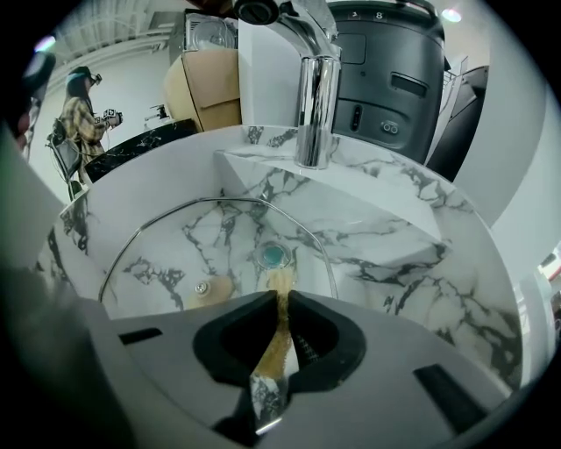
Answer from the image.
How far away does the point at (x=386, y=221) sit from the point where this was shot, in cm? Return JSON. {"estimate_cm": 11.2}
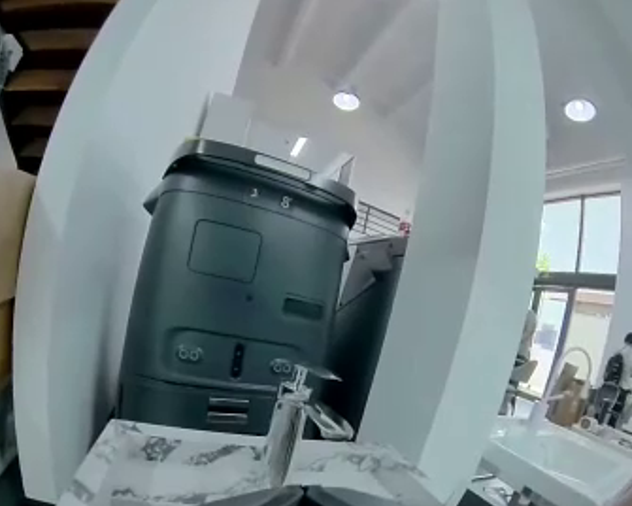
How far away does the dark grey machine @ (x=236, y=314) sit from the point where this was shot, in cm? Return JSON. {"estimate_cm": 64.5}
